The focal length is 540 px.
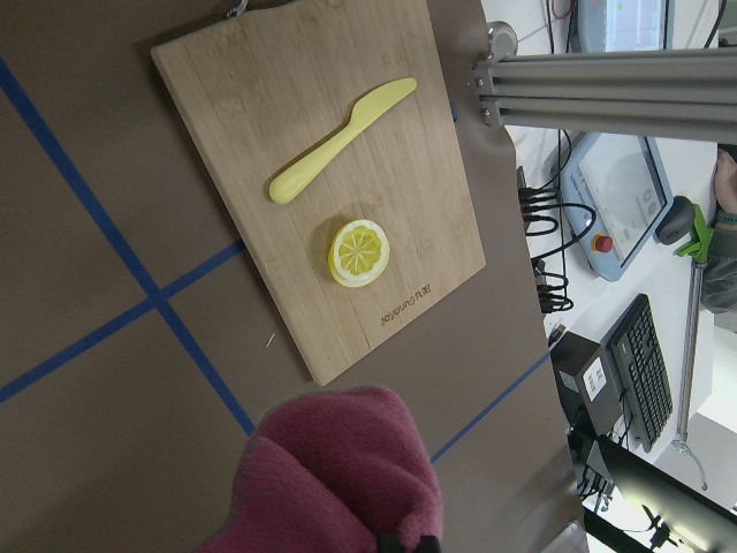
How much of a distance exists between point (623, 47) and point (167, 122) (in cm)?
70.3

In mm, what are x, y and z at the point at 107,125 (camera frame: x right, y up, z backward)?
(-180, 106, -368)

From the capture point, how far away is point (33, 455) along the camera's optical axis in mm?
401

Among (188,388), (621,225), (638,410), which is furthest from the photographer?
(638,410)

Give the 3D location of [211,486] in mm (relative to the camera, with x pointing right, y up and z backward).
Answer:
(-148, -194, -502)

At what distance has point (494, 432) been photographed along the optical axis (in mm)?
752

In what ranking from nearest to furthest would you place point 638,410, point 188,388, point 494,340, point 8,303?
1. point 8,303
2. point 188,388
3. point 494,340
4. point 638,410

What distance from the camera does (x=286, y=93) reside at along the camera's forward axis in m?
0.419

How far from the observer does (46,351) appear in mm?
386

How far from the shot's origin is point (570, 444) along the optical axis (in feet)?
3.516

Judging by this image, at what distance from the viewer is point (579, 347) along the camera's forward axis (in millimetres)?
954

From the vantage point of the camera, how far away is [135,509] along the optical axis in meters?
0.463

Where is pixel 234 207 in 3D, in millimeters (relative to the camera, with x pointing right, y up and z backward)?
(-106, 56, -421)

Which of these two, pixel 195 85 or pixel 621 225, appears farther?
pixel 621 225

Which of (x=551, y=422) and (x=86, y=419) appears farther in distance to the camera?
(x=551, y=422)

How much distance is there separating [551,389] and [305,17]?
0.630 metres

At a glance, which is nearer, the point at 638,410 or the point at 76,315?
the point at 76,315

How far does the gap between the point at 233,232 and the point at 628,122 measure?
0.339m

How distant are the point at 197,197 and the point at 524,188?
48.9cm

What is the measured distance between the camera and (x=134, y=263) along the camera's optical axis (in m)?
0.405

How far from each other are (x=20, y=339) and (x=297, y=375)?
0.236 meters

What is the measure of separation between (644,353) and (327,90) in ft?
3.230

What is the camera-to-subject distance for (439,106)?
512 millimetres
